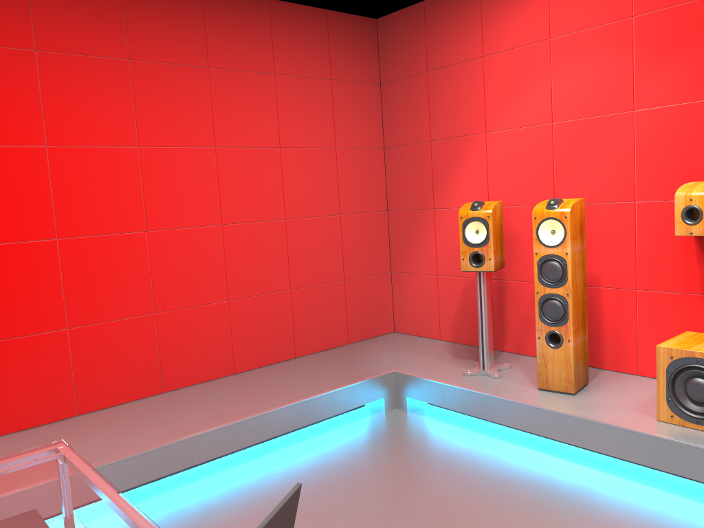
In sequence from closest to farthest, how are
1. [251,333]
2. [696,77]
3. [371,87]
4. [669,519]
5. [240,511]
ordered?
[669,519]
[240,511]
[696,77]
[251,333]
[371,87]

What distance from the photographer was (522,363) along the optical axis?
3.91m

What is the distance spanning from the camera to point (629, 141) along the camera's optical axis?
11.1ft

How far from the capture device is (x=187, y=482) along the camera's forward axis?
3069mm

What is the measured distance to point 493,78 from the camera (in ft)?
13.2

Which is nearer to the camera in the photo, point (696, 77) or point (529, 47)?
point (696, 77)

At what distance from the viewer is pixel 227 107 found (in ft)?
13.0

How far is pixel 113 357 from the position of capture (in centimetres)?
355

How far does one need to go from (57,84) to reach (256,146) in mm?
1261

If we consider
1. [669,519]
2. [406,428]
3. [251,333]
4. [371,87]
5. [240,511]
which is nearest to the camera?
[669,519]

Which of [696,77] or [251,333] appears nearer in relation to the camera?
[696,77]

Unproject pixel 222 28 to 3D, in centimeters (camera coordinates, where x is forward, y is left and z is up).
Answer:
(391, 83, 151)

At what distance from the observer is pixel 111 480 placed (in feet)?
9.09

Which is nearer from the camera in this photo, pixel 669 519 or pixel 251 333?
pixel 669 519

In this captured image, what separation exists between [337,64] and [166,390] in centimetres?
260

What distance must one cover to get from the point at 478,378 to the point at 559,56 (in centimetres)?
199

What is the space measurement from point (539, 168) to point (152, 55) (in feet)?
8.06

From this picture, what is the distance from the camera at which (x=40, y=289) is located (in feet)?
10.8

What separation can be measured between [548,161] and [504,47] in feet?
2.65

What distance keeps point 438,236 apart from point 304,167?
1.11 meters

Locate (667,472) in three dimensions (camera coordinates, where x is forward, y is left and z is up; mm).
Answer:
(2857, -1480, -978)

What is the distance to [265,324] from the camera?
422 centimetres

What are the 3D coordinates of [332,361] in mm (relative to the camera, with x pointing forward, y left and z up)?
(4253, 137, -679)
